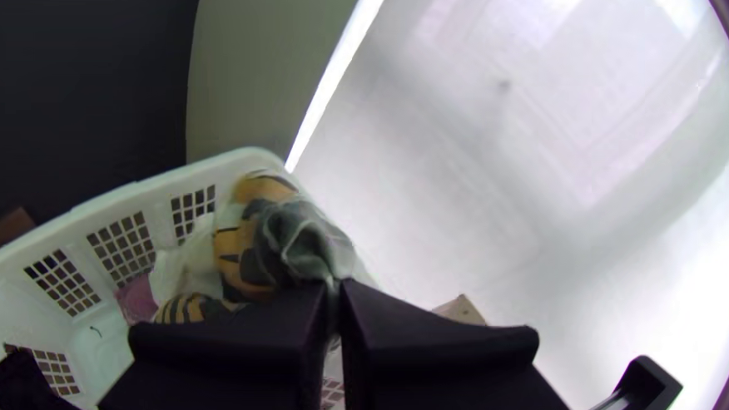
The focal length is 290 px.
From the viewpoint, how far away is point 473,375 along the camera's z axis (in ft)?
0.133

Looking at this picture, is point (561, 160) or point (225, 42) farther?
point (225, 42)

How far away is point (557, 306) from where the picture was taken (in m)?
0.413

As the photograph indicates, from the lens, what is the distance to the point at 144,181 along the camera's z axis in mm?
302

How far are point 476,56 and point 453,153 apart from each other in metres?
0.155

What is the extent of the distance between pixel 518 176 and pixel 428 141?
0.504 feet

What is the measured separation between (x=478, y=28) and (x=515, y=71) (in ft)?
0.247

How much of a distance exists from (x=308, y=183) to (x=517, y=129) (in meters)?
0.466

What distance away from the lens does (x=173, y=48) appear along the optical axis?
24.65 inches

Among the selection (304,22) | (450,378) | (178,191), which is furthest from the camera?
(304,22)

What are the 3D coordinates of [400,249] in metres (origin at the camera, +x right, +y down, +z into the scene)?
(0.074, 0.089, 0.577)

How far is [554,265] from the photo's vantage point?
15.44 inches

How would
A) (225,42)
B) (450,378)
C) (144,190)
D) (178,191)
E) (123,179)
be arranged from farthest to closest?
(123,179) → (225,42) → (178,191) → (144,190) → (450,378)

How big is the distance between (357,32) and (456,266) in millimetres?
449

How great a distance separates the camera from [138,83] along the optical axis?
599 mm

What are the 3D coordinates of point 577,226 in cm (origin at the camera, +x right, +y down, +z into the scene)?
(32.4, 3.0, 34.6)

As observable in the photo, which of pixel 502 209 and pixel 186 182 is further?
pixel 502 209

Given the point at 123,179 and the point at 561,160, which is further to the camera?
the point at 123,179

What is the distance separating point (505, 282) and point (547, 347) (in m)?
0.194

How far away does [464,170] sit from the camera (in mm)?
429

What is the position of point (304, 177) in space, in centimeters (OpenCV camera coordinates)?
(-13.8, -6.5, 65.8)

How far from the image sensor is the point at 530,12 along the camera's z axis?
260 millimetres

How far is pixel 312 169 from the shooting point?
2.067 feet
